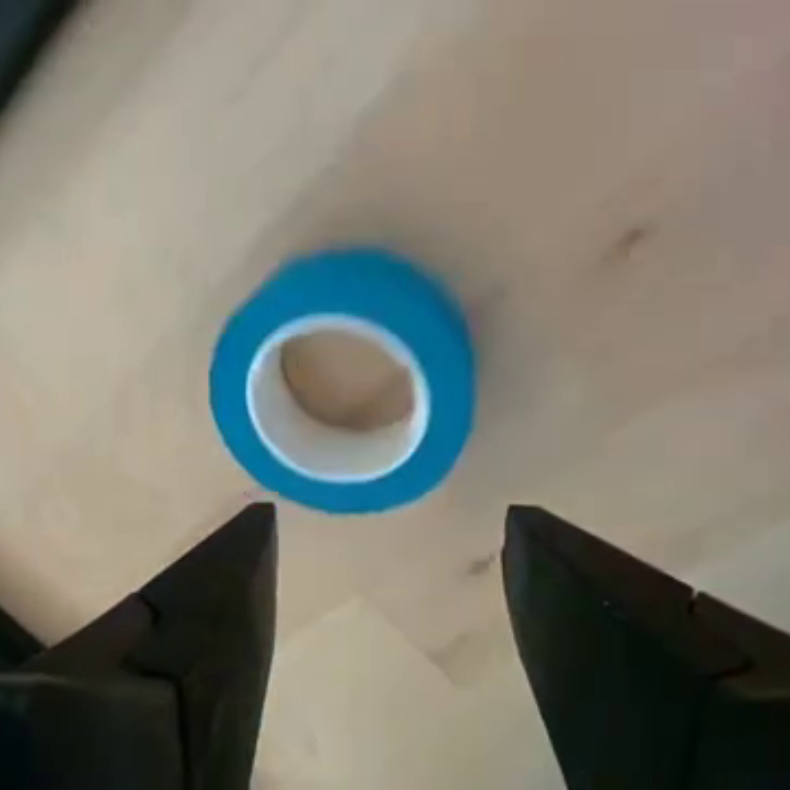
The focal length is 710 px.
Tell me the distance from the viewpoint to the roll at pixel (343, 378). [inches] 7.4 in
